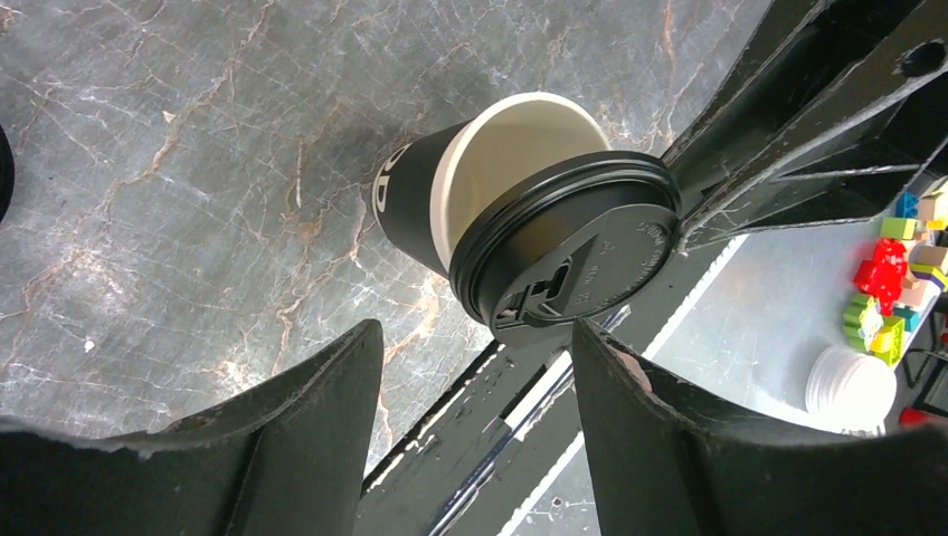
(1) Left or right: which way must the jaws travel to line up with the round black lid @ x=5, y=194?
a) right
b) left
Solution: b) left
